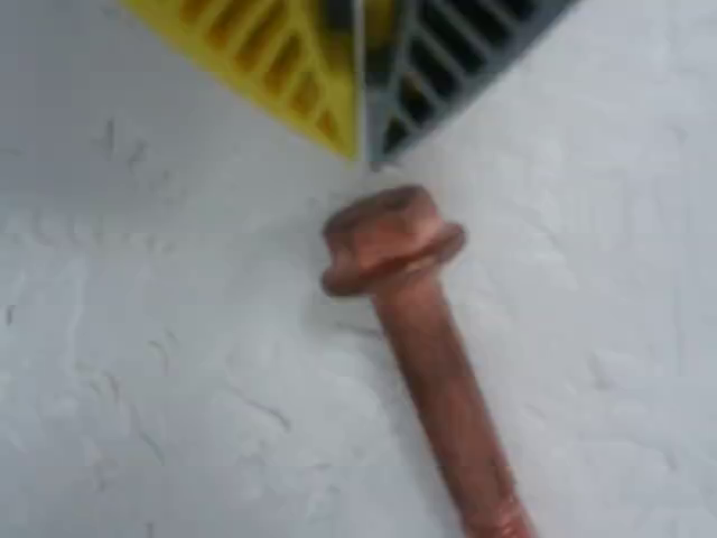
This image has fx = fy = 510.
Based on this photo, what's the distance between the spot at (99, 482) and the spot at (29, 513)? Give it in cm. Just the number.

2.0

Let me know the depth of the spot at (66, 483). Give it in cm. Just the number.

14.0

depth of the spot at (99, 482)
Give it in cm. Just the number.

14.1

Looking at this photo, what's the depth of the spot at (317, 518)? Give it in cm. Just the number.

14.1

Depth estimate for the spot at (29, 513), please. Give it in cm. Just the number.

13.9

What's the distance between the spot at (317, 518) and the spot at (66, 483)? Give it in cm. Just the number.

7.0

